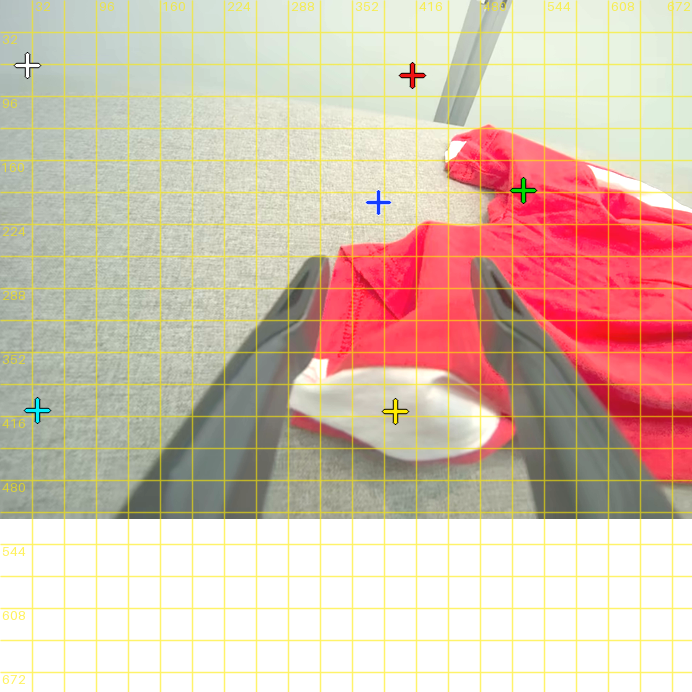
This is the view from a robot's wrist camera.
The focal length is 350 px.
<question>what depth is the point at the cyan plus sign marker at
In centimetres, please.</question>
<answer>Approx. 13.3 cm.</answer>
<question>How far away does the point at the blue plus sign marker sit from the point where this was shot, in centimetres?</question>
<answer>Approx. 23.9 cm.</answer>
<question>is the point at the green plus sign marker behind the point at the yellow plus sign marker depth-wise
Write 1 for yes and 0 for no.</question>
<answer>1</answer>
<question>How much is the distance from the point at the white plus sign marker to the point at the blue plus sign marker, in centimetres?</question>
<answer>Approx. 64.7 cm.</answer>
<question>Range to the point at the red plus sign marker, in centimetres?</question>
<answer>Approx. 62.1 cm.</answer>
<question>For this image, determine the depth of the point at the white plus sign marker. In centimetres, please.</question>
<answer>Approx. 54.9 cm.</answer>
